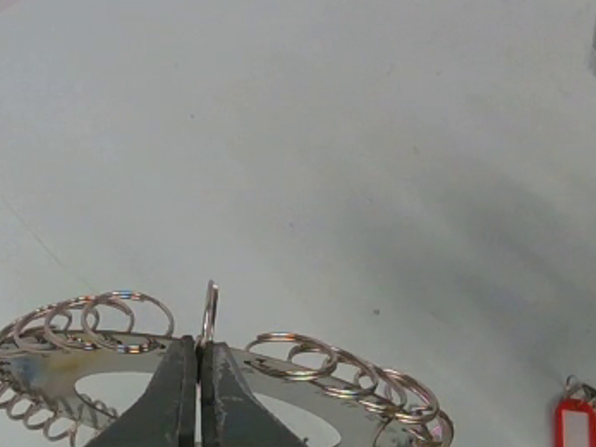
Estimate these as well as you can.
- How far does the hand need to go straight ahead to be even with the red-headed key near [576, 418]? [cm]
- 9.9cm
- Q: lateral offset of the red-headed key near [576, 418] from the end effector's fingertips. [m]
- right: 0.215m
